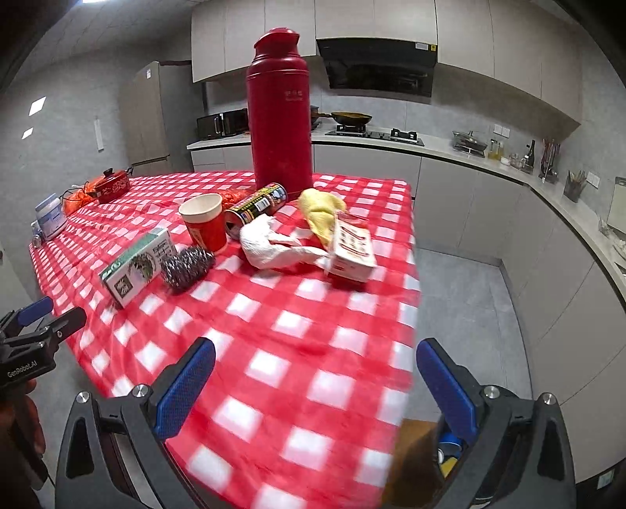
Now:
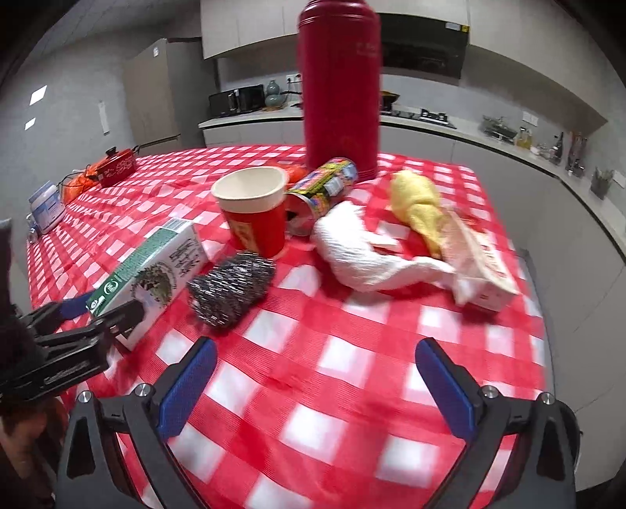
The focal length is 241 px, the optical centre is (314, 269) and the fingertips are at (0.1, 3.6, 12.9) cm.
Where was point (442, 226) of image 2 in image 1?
[331, 226]
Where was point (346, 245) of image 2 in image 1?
[250, 239]
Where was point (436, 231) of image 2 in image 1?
[327, 230]
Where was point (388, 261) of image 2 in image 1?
[274, 248]
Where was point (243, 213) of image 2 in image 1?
[195, 222]
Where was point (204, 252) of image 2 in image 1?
[174, 249]
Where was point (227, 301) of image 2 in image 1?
[182, 274]
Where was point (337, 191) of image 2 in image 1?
[264, 207]
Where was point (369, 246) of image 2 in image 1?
[268, 240]
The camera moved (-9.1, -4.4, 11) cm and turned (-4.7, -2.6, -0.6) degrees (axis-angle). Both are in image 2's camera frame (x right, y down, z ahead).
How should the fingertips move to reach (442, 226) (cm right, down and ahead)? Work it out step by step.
Match in image 1: (331, 226)
Lens distortion: too large to triangulate
Depth ≈ 22.1 cm
Right of the camera ≈ 13.2 cm
Down from the camera ≈ -4.4 cm
From the fingertips = (right, down, depth) − fingertips = (13.2, -4.4, 22.1) − (0.1, 3.6, 12.9) = (13.1, -8.0, 9.2) cm
Would the fingertips close on that exact spot? no
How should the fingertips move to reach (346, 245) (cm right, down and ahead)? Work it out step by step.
Match in image 1: (250, 239)
Lens distortion: small
With the camera's turn undone = (250, 239) rotated by (4.7, 2.6, 0.6) degrees = (261, 218)
Shift in x = 261 − 346 = -85 px
Pixels from centre = 261 − 314 = -53 px
Depth = (focal length × move right − pixels from centre × move ahead) / shift = (241 × (-9.1) − (-53) × 11) / (-85) = (-2193.1 − (-583)) / (-85) = -1610.1 / (-85) = 18.9 cm
Right of the camera = (x − centre x) × depth / focal length = (346 − 314) × 18.9 / 241 = 2.5 cm
Down from the camera = (y − centre y) × depth / focal length = (245 − 269) × 18.9 / 241 = -1.9 cm
From the fingertips = (right, down, depth) − fingertips = (2.5, -1.9, 18.9) − (0.1, 3.6, 12.9) = (2.4, -5.5, 6.0) cm
Would the fingertips close on that exact spot? no
